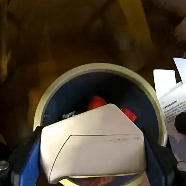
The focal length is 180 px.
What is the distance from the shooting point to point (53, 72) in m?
0.597

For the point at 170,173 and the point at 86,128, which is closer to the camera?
the point at 170,173

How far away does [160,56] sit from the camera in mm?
634

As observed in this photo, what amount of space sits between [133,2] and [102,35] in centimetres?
40.2

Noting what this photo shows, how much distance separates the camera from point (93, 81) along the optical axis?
15.29 inches

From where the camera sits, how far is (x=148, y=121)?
0.370 m

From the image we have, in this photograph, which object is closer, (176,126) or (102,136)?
(102,136)

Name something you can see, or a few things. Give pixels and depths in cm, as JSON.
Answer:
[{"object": "round trash bin", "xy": [58, 91], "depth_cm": 33.9}, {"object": "cream cardboard carton", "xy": [91, 145], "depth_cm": 9.6}]

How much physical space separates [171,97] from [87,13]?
24.67 inches

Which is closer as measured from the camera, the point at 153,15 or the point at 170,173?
the point at 170,173

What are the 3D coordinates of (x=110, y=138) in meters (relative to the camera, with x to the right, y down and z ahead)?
(0.010, 0.025, 0.098)

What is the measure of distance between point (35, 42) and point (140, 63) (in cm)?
39.0

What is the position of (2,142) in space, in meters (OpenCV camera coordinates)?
(-0.272, 0.151, 0.494)

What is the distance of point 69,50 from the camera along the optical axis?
24.73 inches

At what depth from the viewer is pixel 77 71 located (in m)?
0.333

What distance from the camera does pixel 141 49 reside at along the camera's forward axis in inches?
17.72

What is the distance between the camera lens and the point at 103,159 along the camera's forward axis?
0.092m

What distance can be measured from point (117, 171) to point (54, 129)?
0.135 feet
